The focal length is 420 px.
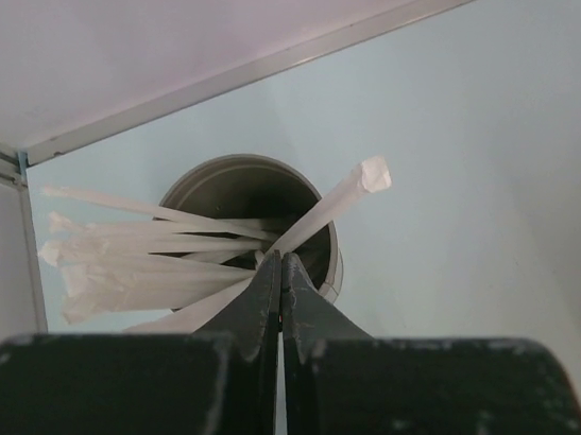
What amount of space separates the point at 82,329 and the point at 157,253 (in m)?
0.23

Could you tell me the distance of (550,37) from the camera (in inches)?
15.19

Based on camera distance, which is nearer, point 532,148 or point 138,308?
point 138,308

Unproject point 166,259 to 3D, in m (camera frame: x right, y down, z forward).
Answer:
(-0.068, 0.023, 0.227)

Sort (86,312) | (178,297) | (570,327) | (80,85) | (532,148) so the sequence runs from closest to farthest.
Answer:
(86,312)
(178,297)
(570,327)
(532,148)
(80,85)

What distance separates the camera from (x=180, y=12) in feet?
1.15

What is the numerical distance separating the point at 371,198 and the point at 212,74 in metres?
0.22

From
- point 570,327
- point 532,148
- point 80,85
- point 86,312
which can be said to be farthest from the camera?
point 80,85

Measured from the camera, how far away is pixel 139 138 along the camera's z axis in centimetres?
43.2

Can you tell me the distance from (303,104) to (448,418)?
0.40 meters

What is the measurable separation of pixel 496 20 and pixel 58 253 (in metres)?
0.42

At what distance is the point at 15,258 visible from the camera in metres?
0.43

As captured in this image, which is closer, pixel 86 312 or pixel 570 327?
pixel 86 312

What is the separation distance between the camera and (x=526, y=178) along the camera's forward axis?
36.1 centimetres

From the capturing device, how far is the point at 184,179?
24.6 centimetres

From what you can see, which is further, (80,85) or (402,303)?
(80,85)

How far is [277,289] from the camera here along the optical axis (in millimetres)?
107

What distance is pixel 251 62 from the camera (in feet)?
1.44

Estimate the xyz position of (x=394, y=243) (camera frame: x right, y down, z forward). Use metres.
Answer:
(0.091, 0.023, 0.367)

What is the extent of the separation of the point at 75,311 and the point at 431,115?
1.104 ft

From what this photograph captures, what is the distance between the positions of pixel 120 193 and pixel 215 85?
0.15 m

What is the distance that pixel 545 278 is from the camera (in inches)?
13.43

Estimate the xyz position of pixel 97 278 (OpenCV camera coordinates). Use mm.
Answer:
(-88, 28, 187)
